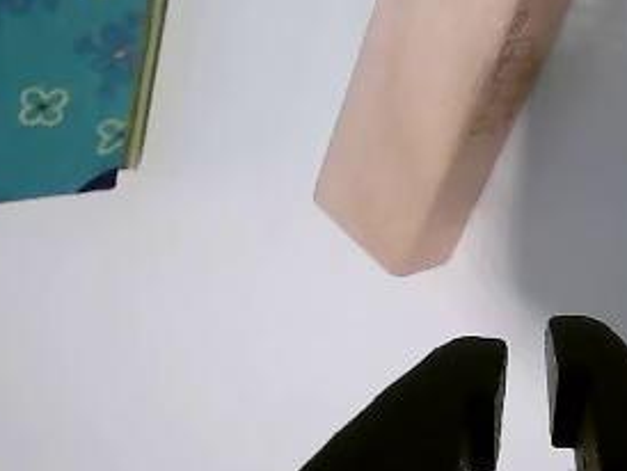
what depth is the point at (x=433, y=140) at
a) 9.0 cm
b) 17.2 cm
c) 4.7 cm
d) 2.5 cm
b
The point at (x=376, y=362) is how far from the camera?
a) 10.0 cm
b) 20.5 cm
b
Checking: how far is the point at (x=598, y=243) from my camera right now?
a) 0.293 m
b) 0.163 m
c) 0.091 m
b
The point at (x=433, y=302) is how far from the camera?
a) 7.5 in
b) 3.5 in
a
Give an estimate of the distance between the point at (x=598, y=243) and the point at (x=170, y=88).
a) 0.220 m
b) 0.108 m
b
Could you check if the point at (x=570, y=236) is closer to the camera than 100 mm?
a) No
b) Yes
a
